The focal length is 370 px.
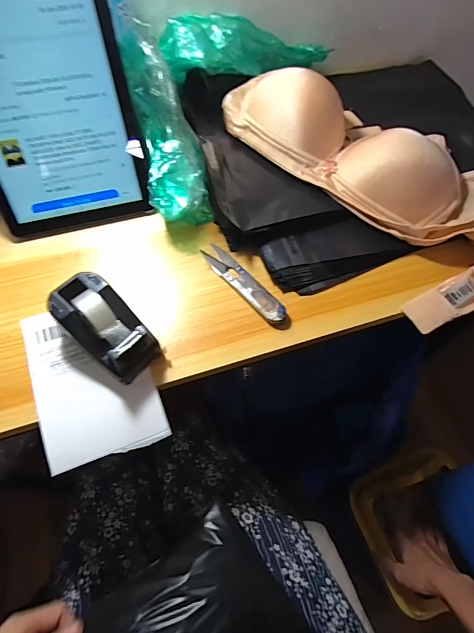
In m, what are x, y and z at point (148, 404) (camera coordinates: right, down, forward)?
(-0.081, 0.079, 0.340)

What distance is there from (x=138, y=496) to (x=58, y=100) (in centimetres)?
44.8

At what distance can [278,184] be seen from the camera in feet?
1.45

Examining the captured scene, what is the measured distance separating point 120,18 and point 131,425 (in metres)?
0.40

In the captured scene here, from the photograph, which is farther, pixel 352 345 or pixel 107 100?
pixel 352 345

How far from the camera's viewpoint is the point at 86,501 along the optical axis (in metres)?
0.46

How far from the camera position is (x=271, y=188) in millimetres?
436

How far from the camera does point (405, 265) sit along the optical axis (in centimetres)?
42.3

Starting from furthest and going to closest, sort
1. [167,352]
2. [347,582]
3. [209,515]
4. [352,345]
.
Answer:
[352,345] > [347,582] > [209,515] > [167,352]

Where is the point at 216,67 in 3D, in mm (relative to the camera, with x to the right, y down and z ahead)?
(-24, -290, 436)

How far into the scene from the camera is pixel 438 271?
418 millimetres

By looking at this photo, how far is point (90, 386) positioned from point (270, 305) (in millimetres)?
188

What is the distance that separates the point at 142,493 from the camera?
47.8cm

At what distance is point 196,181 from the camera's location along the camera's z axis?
409 millimetres

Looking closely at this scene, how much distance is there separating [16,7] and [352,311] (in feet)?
1.33

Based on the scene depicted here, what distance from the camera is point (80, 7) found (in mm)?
324

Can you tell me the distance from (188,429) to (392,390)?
0.31 metres

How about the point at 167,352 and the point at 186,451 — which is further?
the point at 186,451

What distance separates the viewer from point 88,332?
1.083ft

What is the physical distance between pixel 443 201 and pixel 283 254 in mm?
191

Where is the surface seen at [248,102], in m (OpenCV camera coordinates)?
(0.014, -0.255, 0.447)

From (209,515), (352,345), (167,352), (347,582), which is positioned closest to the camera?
(167,352)

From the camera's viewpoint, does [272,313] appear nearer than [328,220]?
Yes
